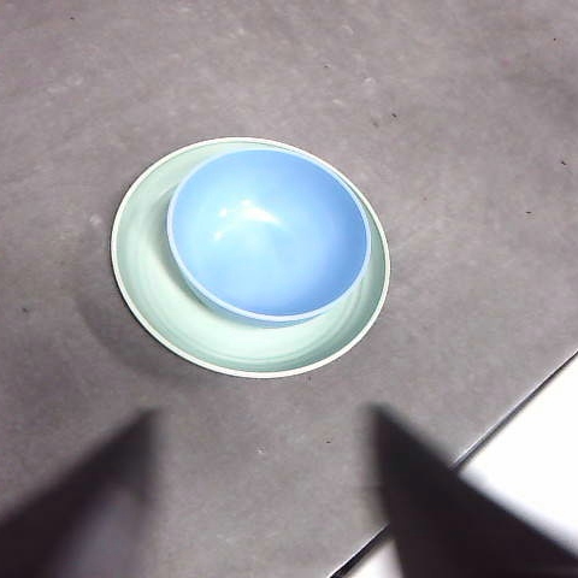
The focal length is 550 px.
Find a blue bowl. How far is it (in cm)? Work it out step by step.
Location: (270, 234)
Edge pixels: (169, 237), (370, 237)
Size in the image = 370 - 169 = 201 px
Real size ≈ 14.0 cm
Depth = focal length × real size / size in the image = 550 × 14.0 / 201 = 38.3 cm
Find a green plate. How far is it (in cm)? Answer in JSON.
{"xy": [226, 346], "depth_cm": 36.6}
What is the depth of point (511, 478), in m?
0.366
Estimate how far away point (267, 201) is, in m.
0.425
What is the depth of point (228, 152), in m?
0.396
